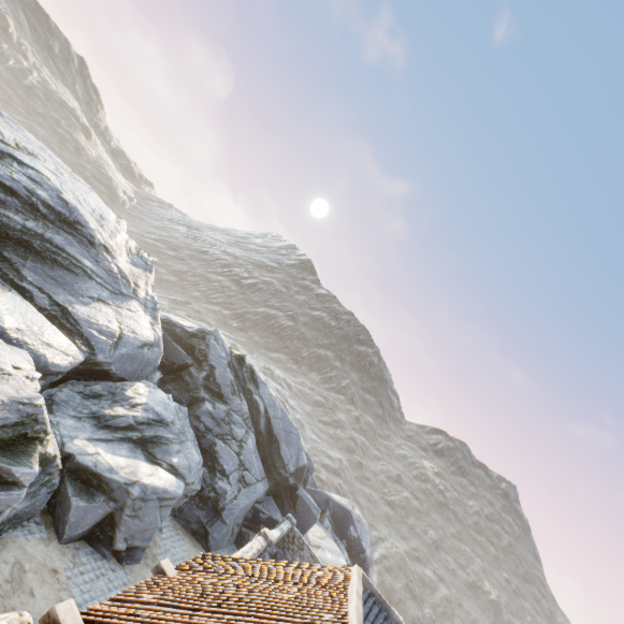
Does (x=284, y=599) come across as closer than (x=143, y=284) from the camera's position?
Yes

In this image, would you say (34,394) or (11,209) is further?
(11,209)

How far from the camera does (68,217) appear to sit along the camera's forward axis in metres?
14.8

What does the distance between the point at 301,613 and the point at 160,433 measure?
1049cm

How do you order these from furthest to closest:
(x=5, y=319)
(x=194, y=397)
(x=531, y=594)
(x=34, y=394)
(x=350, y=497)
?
(x=531, y=594) > (x=350, y=497) > (x=194, y=397) > (x=5, y=319) > (x=34, y=394)

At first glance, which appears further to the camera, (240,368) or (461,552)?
(461,552)

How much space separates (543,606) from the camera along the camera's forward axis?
258 feet

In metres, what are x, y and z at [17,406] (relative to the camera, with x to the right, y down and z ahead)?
(-6.25, 2.02, 7.05)

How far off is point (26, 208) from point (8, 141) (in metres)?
4.19

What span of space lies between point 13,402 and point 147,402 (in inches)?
318

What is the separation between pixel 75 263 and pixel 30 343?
569 cm

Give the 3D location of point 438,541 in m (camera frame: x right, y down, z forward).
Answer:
(23.42, 42.85, 63.14)

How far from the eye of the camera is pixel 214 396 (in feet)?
67.6

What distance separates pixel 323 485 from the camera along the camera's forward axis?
4437cm

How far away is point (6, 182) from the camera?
12757 mm

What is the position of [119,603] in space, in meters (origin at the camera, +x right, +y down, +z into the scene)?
(-3.32, 5.03, 5.68)

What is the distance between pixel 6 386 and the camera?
7282 mm

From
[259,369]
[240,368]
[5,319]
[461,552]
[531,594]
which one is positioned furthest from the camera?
[531,594]

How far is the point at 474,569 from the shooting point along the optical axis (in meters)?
64.6

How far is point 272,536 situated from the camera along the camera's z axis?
1438cm

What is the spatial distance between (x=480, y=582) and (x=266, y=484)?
66.7 metres

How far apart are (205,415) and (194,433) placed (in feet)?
3.83

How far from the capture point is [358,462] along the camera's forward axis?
211 feet
